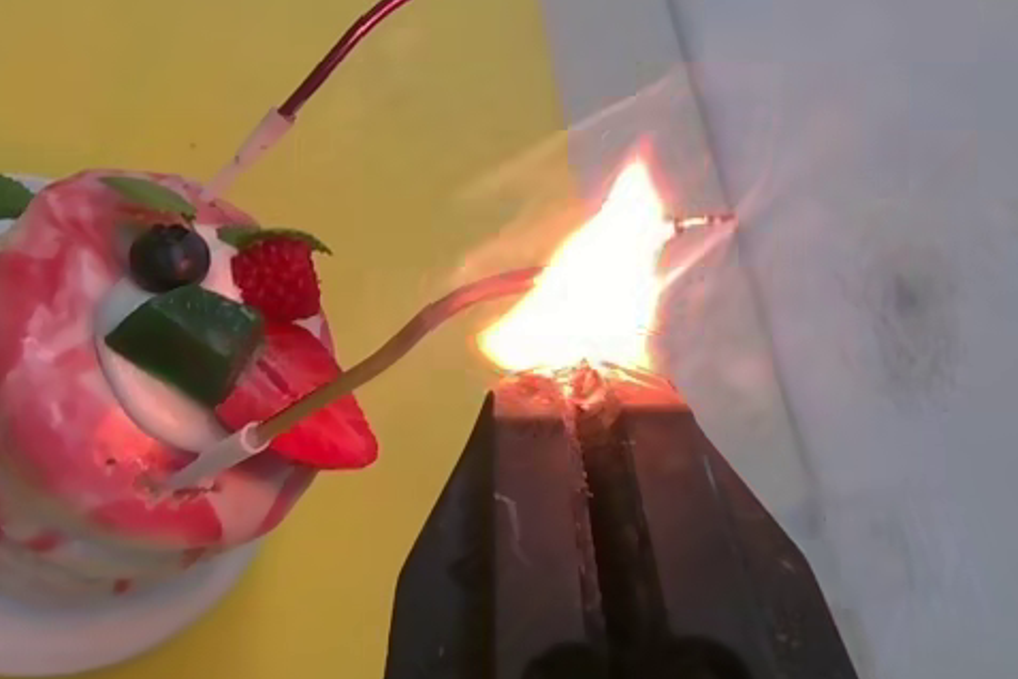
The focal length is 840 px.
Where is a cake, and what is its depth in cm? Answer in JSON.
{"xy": [88, 334], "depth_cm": 15.4}
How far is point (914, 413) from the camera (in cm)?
57.8
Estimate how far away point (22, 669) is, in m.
0.18
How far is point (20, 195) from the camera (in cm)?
20.8
